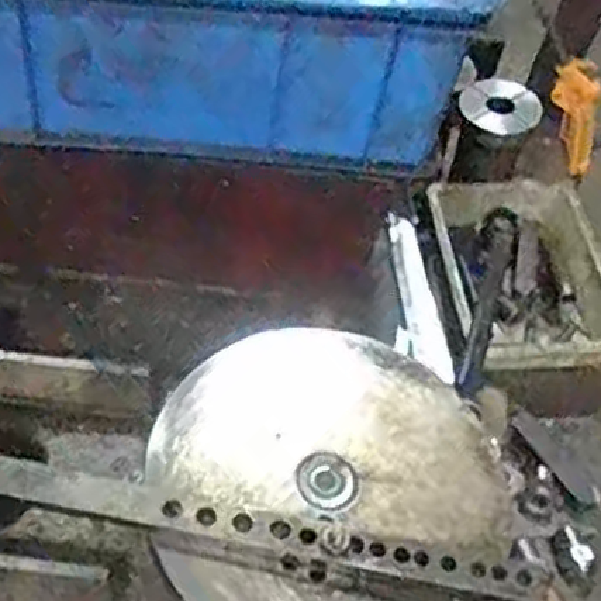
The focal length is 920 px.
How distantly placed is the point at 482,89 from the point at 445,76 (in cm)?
21.3

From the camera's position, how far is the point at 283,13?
51.6 centimetres

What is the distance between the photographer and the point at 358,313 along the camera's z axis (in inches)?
30.59

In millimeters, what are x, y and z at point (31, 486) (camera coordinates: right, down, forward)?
(-138, 95, 471)

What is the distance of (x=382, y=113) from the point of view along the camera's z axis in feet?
1.966

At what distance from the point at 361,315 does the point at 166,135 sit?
24.4 cm

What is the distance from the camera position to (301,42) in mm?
540

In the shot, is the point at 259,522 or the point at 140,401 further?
the point at 140,401

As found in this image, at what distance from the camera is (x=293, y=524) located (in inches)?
18.70

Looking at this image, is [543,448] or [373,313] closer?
[543,448]

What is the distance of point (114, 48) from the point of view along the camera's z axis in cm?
55.3

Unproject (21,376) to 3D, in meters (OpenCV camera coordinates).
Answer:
(-0.168, 0.046, 0.545)

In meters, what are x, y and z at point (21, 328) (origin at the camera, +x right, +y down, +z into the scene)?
(-0.218, 0.022, 0.706)

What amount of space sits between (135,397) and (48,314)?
0.616 ft

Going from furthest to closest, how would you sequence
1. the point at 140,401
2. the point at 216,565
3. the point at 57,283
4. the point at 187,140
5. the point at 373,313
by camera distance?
1. the point at 373,313
2. the point at 57,283
3. the point at 187,140
4. the point at 140,401
5. the point at 216,565

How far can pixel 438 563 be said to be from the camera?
0.476 meters

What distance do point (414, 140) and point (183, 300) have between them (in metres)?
0.237

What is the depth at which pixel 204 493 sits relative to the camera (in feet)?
1.591

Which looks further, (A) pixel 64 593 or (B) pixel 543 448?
(B) pixel 543 448

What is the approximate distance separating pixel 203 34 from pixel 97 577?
1.023 ft

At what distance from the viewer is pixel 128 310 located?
0.733 meters

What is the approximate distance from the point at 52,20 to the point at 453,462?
345 millimetres

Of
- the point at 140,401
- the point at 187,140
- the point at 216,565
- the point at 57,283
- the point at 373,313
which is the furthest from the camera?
the point at 373,313
